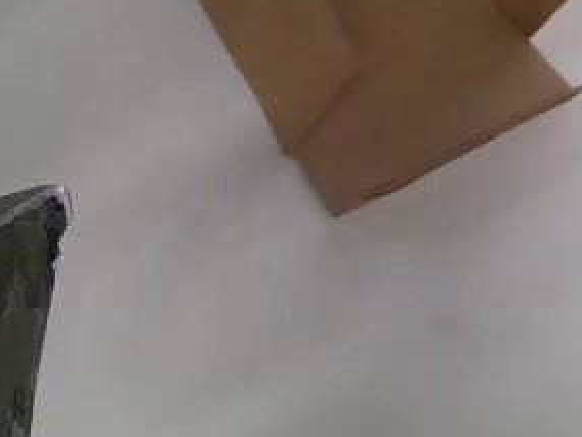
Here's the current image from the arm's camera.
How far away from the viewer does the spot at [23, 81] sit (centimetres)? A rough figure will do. ~27 centimetres.
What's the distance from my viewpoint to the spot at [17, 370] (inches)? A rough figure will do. ~3 inches.
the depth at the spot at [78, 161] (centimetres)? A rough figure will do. ~26 centimetres.
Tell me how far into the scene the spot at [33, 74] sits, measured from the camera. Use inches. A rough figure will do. ~11 inches.
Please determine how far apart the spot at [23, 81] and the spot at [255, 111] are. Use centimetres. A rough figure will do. ~8 centimetres.
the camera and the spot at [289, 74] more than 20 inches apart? No.
